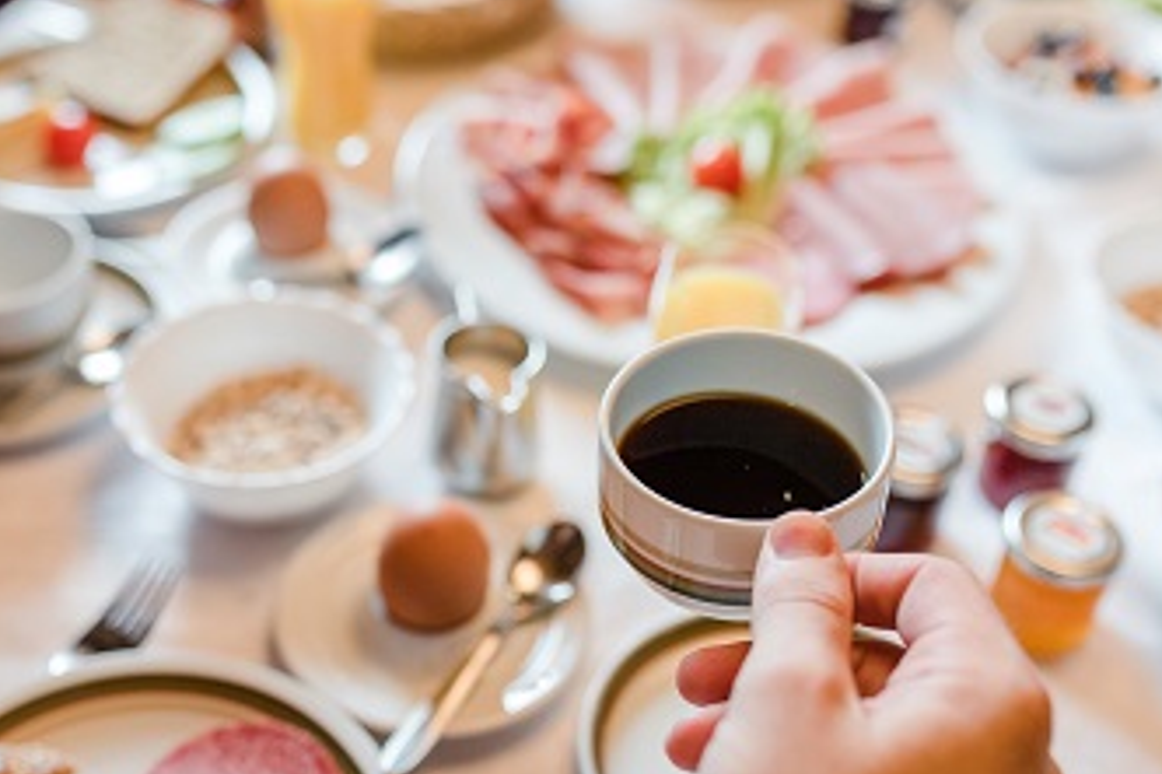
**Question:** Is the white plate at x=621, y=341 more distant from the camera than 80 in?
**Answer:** No.

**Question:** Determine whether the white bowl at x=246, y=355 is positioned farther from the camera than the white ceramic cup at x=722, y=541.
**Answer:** Yes.

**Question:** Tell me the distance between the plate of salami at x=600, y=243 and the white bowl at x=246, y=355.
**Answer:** Approx. 7.5 in.

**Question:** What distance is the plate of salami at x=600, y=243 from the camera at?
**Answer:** Approx. 43.3 in.

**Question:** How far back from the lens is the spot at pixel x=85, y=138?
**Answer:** Approx. 45.5 in.

